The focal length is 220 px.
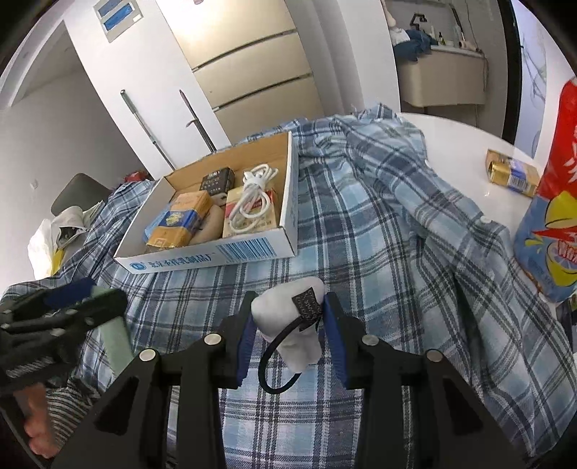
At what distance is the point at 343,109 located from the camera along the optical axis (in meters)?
1.441

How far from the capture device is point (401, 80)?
94.4 cm

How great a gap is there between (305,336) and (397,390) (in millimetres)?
66

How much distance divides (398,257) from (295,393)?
126 mm

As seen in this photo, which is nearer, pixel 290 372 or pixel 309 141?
pixel 290 372

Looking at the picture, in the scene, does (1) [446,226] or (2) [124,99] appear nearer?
(1) [446,226]

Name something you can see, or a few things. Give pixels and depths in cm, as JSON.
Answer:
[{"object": "small white plush pouch", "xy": [285, 318], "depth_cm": 10.5}]

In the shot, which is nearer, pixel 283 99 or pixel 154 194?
pixel 154 194

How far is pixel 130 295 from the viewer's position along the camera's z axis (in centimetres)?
24.0

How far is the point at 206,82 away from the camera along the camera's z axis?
80.4cm

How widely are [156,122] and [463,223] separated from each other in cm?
186.7

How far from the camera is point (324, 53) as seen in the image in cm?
109.5

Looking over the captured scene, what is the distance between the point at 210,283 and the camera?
0.691 feet

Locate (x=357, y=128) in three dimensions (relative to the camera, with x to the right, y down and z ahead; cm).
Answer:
(8.6, -14.0, 24.1)

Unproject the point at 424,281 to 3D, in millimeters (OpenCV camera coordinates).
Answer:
(95, 29, 131)

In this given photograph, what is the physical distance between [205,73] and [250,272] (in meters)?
1.052

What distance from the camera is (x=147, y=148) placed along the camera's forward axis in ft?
4.753

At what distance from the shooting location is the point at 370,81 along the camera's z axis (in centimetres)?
91.2
